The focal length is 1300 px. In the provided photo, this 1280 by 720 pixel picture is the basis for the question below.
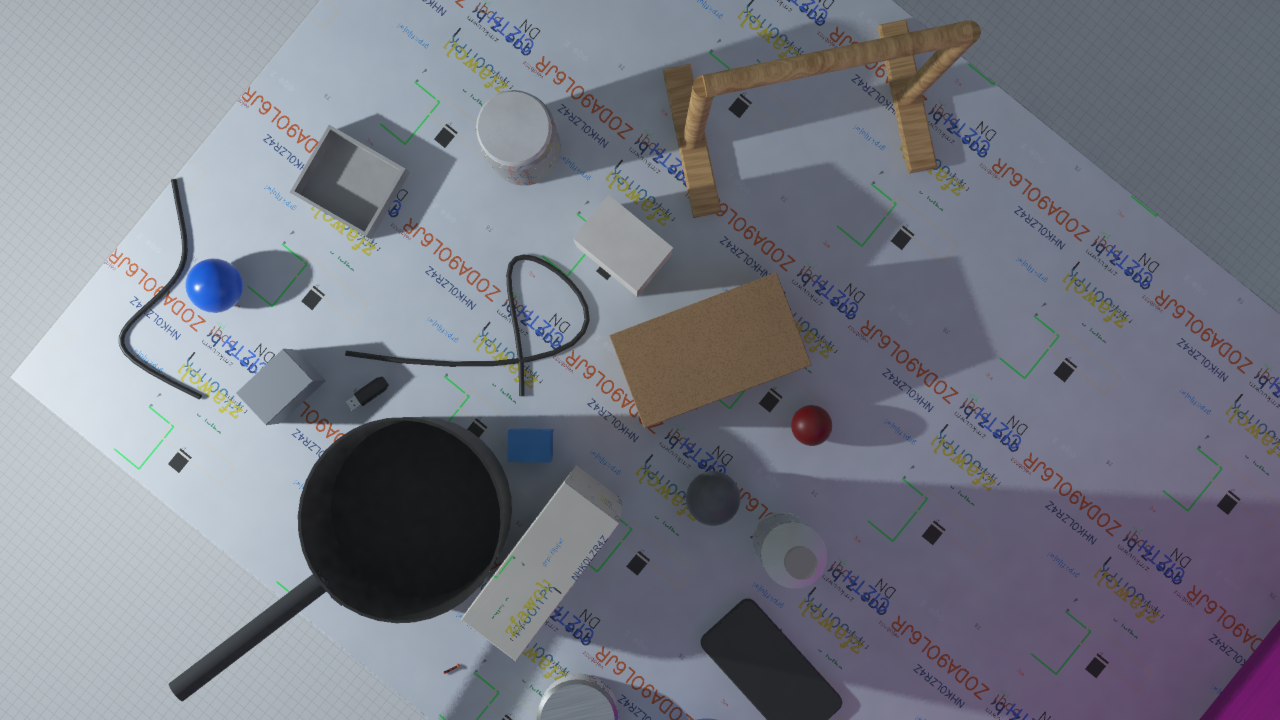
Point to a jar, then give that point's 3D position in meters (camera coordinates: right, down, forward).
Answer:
(518,137), at (-0.117, -0.215, 1.253)

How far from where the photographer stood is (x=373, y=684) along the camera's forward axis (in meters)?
2.10

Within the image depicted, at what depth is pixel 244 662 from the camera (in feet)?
6.91

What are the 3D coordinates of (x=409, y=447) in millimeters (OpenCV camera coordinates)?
(-244, 92, 1369)

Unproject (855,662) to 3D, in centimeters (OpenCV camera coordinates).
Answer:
(22.8, 32.0, 137.1)

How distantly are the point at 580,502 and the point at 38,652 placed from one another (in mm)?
1369

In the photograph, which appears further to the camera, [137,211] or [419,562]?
[137,211]

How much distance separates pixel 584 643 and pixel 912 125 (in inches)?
25.49

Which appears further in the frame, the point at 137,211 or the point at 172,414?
the point at 137,211

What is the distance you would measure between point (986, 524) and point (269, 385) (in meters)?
0.76

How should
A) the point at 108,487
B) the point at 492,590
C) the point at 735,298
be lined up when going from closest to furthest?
the point at 492,590 → the point at 735,298 → the point at 108,487

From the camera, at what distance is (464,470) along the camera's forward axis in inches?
53.90

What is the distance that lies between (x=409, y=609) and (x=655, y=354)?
357 mm

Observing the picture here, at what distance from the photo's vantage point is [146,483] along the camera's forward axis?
1.37 meters

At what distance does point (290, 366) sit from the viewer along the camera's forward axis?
132.0 centimetres

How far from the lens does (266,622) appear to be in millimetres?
1245

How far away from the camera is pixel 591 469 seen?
1373 mm

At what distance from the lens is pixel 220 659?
123.5 centimetres
